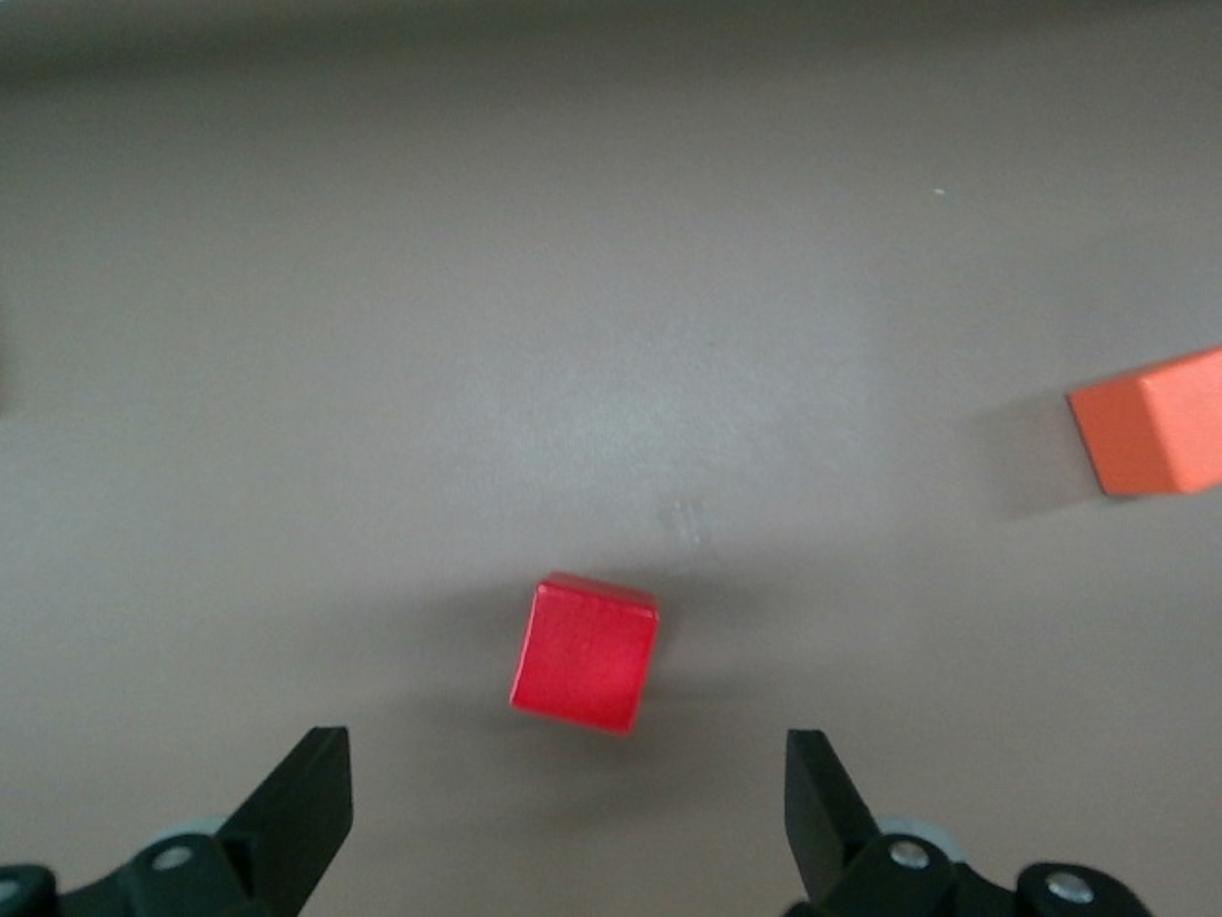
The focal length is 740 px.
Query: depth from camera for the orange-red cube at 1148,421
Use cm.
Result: 29 cm.
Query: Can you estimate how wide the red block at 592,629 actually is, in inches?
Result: 2 in.
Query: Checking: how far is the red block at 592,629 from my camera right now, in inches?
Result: 11 in.
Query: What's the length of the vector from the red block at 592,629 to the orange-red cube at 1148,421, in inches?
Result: 9 in.
